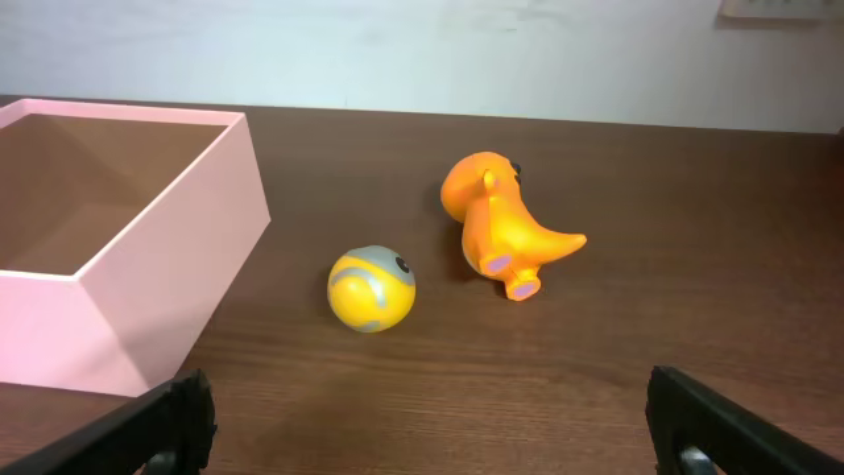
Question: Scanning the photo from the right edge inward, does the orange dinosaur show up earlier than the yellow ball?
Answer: Yes.

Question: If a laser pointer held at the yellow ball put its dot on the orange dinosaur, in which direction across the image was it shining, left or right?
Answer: Right.

